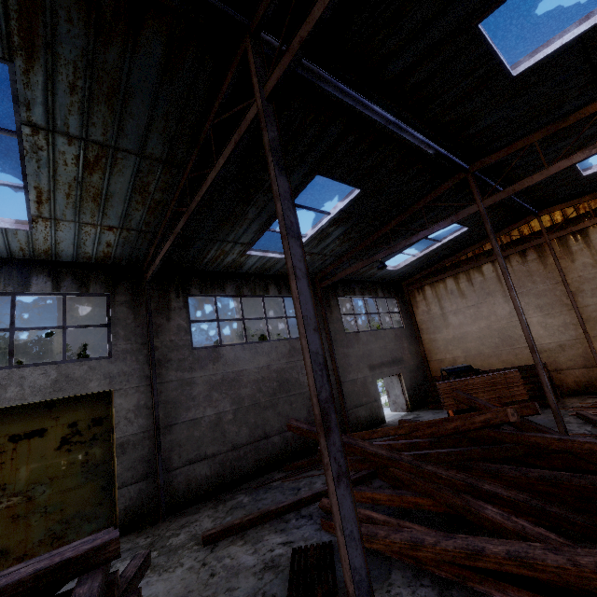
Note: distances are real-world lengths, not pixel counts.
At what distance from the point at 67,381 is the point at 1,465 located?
2.20 meters

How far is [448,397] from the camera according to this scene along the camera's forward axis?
10625 millimetres

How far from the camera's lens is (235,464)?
1036 centimetres

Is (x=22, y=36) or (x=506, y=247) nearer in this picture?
(x=22, y=36)

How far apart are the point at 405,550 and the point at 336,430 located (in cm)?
325

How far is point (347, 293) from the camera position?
16672 mm

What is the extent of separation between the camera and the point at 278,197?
3.90 m

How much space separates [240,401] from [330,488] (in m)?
8.57

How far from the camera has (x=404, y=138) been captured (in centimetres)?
781

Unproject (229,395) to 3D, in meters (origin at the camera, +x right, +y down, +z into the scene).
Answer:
(-2.52, 3.55, 10.96)

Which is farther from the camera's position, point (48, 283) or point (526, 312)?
point (526, 312)

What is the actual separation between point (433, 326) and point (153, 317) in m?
16.1

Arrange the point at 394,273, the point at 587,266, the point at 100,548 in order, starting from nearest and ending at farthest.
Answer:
the point at 100,548 → the point at 587,266 → the point at 394,273

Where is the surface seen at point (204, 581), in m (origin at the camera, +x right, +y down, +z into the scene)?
(-1.74, 5.24, 5.53)

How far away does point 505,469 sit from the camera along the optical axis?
5.50 meters

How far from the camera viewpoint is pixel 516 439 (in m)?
6.37

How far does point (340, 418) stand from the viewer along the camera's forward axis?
13.7 m

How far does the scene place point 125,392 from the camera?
29.7 ft

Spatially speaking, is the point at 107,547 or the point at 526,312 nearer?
the point at 107,547

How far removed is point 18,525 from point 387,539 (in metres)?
8.59

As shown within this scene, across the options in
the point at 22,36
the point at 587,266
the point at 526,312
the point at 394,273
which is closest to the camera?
the point at 22,36

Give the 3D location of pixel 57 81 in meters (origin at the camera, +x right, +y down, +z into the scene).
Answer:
(-3.85, -3.46, 4.76)

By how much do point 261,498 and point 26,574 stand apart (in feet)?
22.0
